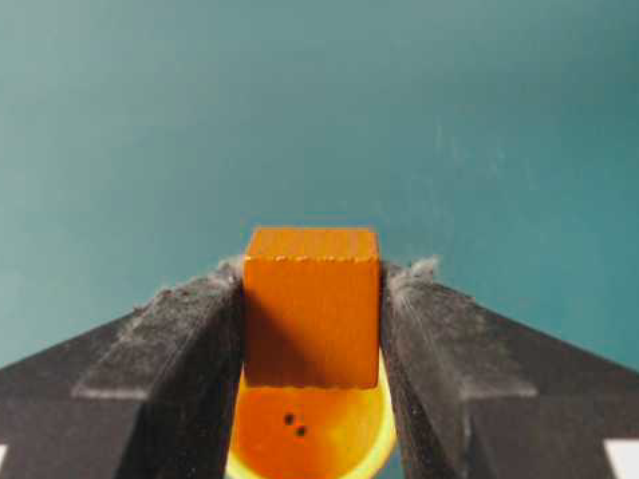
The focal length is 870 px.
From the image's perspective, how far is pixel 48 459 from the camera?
7.9cm

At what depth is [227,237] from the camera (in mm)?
350

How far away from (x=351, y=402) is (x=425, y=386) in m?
0.206

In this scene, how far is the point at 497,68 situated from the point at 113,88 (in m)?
0.167

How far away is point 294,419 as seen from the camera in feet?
1.059

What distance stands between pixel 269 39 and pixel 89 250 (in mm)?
122

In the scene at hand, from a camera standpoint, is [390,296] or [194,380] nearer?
[194,380]

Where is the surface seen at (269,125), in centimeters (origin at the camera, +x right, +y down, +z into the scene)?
(-2.1, -4.8, 36.8)

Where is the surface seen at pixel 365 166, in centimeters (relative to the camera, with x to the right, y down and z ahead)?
(1.9, -3.0, 36.4)

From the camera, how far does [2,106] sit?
0.364 metres

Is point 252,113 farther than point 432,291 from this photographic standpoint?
Yes

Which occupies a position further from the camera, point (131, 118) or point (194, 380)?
point (131, 118)

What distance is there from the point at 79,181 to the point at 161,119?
1.68 inches

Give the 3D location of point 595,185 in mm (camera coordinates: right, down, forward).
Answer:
(116, -23, 367)

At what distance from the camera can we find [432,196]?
361mm

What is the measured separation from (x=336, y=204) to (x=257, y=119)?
50 mm

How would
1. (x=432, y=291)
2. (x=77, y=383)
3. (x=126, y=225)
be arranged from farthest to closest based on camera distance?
(x=126, y=225) → (x=432, y=291) → (x=77, y=383)

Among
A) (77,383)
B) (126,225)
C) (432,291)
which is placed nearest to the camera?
(77,383)

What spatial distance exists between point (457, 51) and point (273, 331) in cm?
27.2

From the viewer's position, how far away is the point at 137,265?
1.127ft

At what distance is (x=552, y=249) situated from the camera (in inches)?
14.00

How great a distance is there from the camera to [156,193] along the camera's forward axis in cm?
35.5

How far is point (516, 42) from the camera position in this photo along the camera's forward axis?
38.9 centimetres
